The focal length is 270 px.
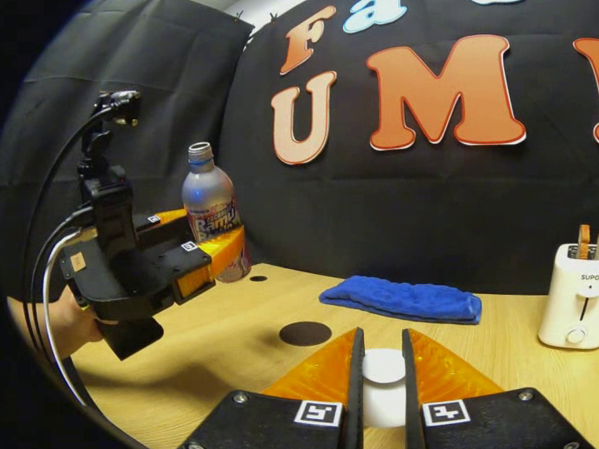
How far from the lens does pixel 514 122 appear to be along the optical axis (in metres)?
0.327

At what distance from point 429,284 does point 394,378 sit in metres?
0.492

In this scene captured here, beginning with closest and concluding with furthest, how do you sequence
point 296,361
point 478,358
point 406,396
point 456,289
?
point 406,396
point 478,358
point 296,361
point 456,289

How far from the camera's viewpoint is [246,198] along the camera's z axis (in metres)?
0.992

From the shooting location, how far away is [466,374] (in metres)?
0.078

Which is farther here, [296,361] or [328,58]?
[328,58]

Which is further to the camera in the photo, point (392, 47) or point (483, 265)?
point (392, 47)

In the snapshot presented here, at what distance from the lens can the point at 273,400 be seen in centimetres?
7.4

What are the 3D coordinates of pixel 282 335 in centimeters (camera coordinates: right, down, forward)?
(-4.3, 22.0, 43.7)

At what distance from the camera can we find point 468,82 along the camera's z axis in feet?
1.243

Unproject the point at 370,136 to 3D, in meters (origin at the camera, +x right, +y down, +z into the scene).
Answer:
(0.160, -0.240, 0.585)

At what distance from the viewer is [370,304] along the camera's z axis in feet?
1.628

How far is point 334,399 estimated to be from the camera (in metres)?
0.080

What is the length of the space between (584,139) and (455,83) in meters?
0.294

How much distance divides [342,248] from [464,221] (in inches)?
12.98

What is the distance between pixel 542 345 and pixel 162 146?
1.328m

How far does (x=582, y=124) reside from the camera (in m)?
0.220

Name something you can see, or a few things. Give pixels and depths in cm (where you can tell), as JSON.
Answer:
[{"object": "white teacup lid", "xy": [384, 367], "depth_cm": 10.3}, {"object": "tabletop", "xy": [511, 376], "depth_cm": 19.5}, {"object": "folded blue cloth", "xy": [401, 301], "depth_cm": 47.0}, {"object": "dark round coaster", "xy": [305, 333], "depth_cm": 43.5}, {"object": "white toaster", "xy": [583, 296], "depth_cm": 16.4}, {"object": "bottle", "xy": [212, 212]}]
